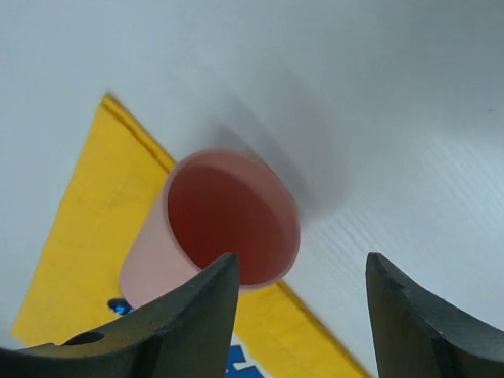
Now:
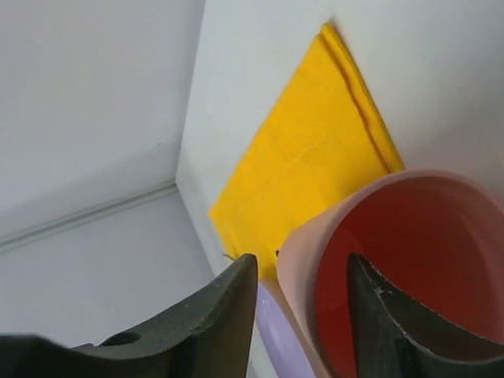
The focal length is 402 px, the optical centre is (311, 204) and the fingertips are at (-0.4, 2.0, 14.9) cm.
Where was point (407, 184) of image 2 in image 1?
[185, 170]
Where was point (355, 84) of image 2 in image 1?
[137, 130]
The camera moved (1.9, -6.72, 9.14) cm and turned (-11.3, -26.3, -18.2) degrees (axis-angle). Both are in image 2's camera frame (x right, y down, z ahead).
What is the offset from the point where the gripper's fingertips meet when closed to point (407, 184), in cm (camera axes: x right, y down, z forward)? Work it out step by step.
Same point in image 1: (185, 170)
Lens distortion: small
Without the rotation = (185, 170) rotated by (11.3, 26.3, 18.2) degrees = (400, 81)
Shift in y = 81 - 184 = -103 px
Pixels from centre = 81 - 204 = -123 px
Depth = (focal length × move down - pixels from centre × move ahead) / shift = (402 × (-6.72) - (-123) × 9.14) / (-103) = (-2701.44 - (-1124.22)) / (-103) = -1577.22 / (-103) = 15.3 cm
Right of the camera = (x - centre x) × depth / focal length = (407 - 311) × 15.3 / 402 = 3.7 cm
Down from the camera = (y - centre y) × depth / focal length = (184 - 204) × 15.3 / 402 = -0.8 cm
From the fingertips = (right, down, depth) - fingertips = (3.7, -0.8, 15.3) - (-0.4, 2.0, 14.9) = (4.1, -2.8, 0.4) cm
Between the fingers? no
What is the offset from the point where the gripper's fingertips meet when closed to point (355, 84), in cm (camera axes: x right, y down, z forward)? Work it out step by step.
Same point in image 1: (137, 130)
Lens distortion: small
Without the rotation = (137, 130) rotated by (11.3, 26.3, 18.2) degrees = (368, 30)
Shift in y = 30 - 84 = -54 px
Pixels from centre = 30 - 204 = -174 px
Depth = (focal length × move down - pixels from centre × move ahead) / shift = (402 × (-6.72) - (-174) × 9.14) / (-54) = (-2701.44 - (-1590.36)) / (-54) = -1111.08 / (-54) = 20.6 cm
Right of the camera = (x - centre x) × depth / focal length = (355 - 311) × 20.6 / 402 = 2.3 cm
Down from the camera = (y - centre y) × depth / focal length = (84 - 204) × 20.6 / 402 = -6.1 cm
From the fingertips = (right, down, depth) - fingertips = (2.3, -6.1, 20.6) - (-0.4, 2.0, 14.9) = (2.7, -8.1, 5.7) cm
Between the fingers? no
